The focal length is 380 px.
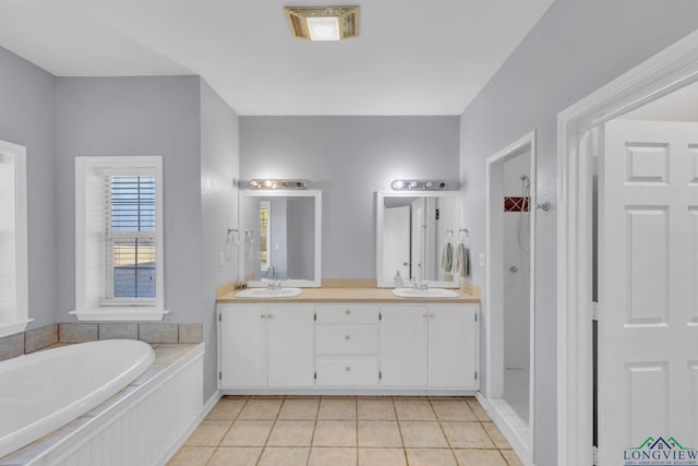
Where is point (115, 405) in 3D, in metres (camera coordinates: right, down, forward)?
(-1.14, 0.84, 1.85)

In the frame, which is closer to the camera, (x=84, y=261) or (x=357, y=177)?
(x=84, y=261)

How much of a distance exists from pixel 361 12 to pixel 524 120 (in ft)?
3.73

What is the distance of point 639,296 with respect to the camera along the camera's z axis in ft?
5.50

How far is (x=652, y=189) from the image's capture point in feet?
5.56

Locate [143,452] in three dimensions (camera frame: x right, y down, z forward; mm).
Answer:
(-1131, 1206, 2090)

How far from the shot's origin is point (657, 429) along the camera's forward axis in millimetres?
1675

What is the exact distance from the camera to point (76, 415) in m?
1.68

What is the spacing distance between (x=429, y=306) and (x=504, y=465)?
1226mm

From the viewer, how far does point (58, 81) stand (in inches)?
112

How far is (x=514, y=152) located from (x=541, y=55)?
63 cm

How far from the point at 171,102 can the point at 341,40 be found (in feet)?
4.58

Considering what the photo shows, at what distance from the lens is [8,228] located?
246 cm

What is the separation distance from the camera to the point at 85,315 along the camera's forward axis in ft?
9.18

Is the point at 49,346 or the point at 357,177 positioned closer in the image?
the point at 49,346

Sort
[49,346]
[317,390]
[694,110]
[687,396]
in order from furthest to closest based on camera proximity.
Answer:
1. [317,390]
2. [49,346]
3. [694,110]
4. [687,396]

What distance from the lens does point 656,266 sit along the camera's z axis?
5.49 feet

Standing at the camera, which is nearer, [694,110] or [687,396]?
[687,396]

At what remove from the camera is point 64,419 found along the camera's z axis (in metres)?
1.62

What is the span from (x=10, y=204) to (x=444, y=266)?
3380mm

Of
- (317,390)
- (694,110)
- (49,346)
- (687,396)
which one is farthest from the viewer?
(317,390)

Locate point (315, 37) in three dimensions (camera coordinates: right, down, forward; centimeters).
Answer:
(-20, -115, 224)

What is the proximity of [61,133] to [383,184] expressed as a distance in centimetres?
267
